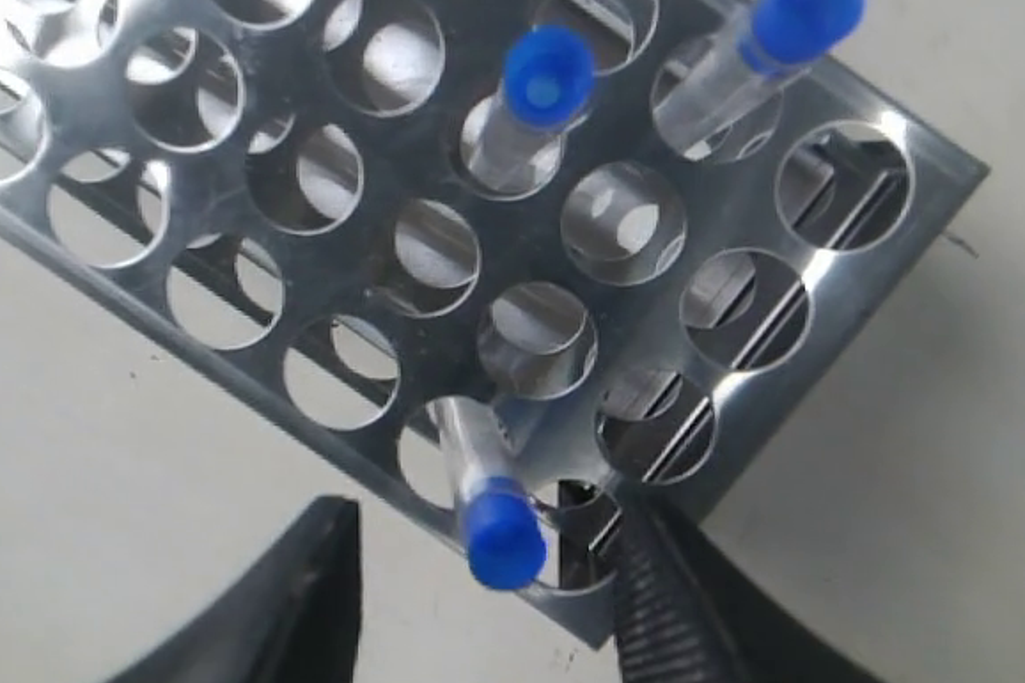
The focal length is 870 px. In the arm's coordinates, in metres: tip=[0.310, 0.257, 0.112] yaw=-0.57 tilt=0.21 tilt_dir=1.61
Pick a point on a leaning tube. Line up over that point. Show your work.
Leaning tube: pixel (485, 471)
Going straight down, the gripper lands at: (494, 545)
Error right in the picture ≈ -0.003 m
Error up in the picture ≈ 0.005 m
Picture right, in the arm's axes = (cos(yaw), sin(yaw)) = (cos(-0.57), sin(-0.57)) = (0.842, -0.540)
Picture up, in the arm's axes = (-sin(yaw), cos(yaw)) = (0.540, 0.842)
Move = error right × picture right + error up × picture up = -0.003 × (0.842, -0.540) + 0.005 × (0.540, 0.842) = (0.000, 0.006) m
Target = tip + move = (0.310, 0.257) + (0.000, 0.006) = (0.310, 0.263) m
Length of the move = √(0.000² + 0.006²) = 0.006 m
Already lined up (within 0.02 m)? 0.006 < 0.02, so yes
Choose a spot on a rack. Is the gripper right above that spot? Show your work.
Rack: pixel (146, 275)
Going straight down, the gripper lands at: (494, 545)
Error right in the picture ≈ -0.069 m
Error up in the picture ≈ 0.031 m
Picture right, in the arm's axes = (cos(yaw), sin(yaw)) = (cos(-0.57), sin(-0.57)) = (0.842, -0.540)
Picture up, in the arm's axes = (-sin(yaw), cos(yaw)) = (0.540, 0.842)
Move = error right × picture right + error up × picture up = -0.069 × (0.842, -0.540) + 0.031 × (0.540, 0.842) = (-0.041, 0.063) m
Target = tip + move = (0.310, 0.257) + (-0.041, 0.063) = (0.269, 0.320) m
Length of the move = √((-0.041)² + 0.063²) = 0.075 m
Lined up (within 0.02 m)? 0.075 ≥ 0.02, so no
